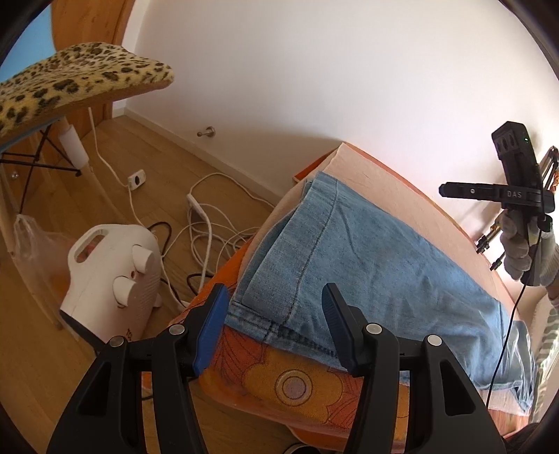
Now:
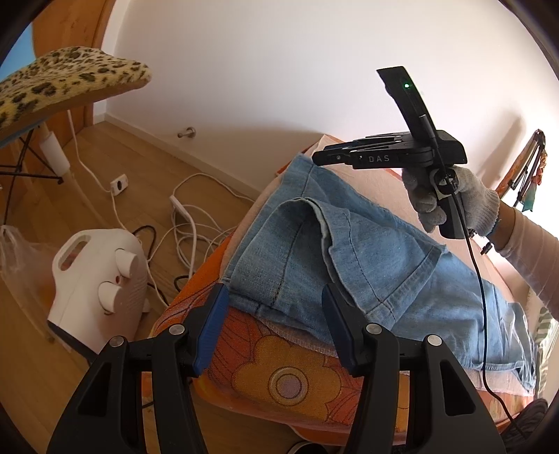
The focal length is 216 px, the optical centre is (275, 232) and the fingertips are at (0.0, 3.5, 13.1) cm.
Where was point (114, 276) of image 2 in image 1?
[129, 271]
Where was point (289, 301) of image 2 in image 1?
[301, 321]
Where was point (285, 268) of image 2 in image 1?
[299, 284]
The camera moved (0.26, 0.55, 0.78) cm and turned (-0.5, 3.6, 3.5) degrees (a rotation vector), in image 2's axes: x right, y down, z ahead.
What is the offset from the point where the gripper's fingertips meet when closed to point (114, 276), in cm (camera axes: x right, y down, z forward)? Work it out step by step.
In image 1: (129, 271)
Lens distortion: too large to triangulate
Depth ≈ 21.9 cm
Right of the camera ≈ -21.0 cm
Down from the camera ≈ 5.7 cm
From the fingertips = (right, down, depth) − fingertips = (-21.0, 5.7, 21.9) − (0.0, 3.5, 13.1) = (-21.0, 2.2, 8.8) cm
If I closed now, would that point be between the fingertips? no
